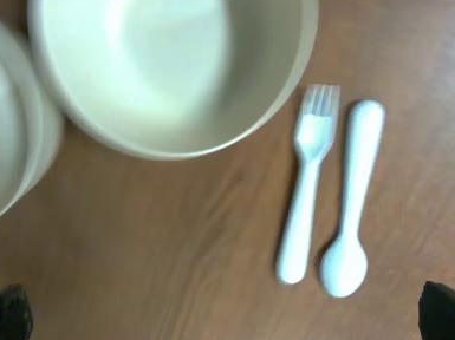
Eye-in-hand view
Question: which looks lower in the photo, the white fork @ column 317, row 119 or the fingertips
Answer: the fingertips

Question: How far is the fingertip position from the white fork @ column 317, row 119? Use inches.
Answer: 8.5

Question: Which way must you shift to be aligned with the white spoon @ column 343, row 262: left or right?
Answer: right

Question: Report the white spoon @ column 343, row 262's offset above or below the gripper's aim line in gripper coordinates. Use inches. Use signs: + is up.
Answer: -4.9

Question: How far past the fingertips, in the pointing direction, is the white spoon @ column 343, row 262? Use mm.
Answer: 172

